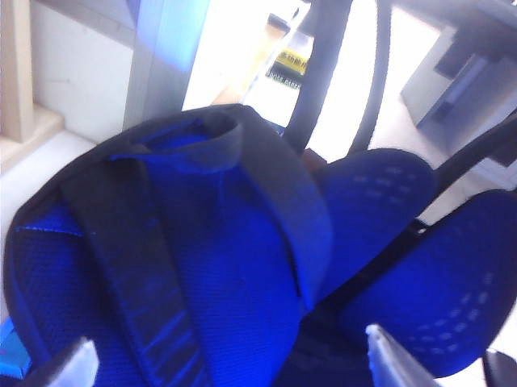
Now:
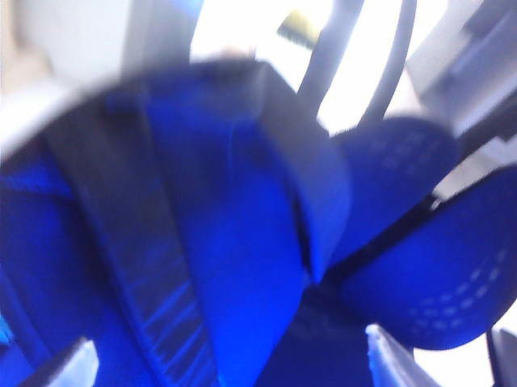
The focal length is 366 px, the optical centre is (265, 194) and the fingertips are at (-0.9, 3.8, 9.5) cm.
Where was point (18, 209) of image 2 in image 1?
[35, 246]
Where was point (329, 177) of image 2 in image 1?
[309, 211]
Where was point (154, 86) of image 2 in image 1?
[150, 140]
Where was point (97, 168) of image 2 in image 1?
[102, 210]
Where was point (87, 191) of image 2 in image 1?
[94, 231]
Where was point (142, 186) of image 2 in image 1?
[142, 225]
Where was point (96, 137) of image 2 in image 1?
[102, 185]
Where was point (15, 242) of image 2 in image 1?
[33, 274]
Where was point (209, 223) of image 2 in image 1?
[204, 256]
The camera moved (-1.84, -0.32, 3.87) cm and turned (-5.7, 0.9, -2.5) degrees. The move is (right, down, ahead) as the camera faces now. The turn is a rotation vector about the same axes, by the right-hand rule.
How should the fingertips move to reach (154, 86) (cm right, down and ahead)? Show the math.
Match in image 1: (150, 140)
Lens distortion: small, but the shift is too small to rely on once the turn is undone
Depth by eye ≈ 23.2 cm
Right of the camera = (x − centre x) × depth / focal length = (154 − 265) × 23.2 / 366 = -7.0 cm
Down from the camera = (y − centre y) × depth / focal length = (86 − 194) × 23.2 / 366 = -6.8 cm
From the fingertips = (right, down, depth) − fingertips = (-7.0, -6.8, 23.2) − (-0.9, 3.8, 9.5) = (-6.1, -10.6, 13.7) cm
Between the fingers? no
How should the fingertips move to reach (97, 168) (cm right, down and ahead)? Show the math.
Match in image 1: (102, 210)
Lens distortion: small
Without the rotation = (102, 210) rotated by (5.7, -0.9, 2.5) degrees = (95, 166)
Shift in x = 95 − 97 = -2 px, too small to triangulate
Depth by eye ≈ 21.4 cm
Right of the camera = (x − centre x) × depth / focal length = (97 − 265) × 21.4 / 366 = -9.8 cm
Down from the camera = (y − centre y) × depth / focal length = (168 − 194) × 21.4 / 366 = -1.5 cm
From the fingertips = (right, down, depth) − fingertips = (-9.8, -1.5, 21.4) − (-0.9, 3.8, 9.5) = (-8.9, -5.3, 11.9) cm
Between the fingers? no
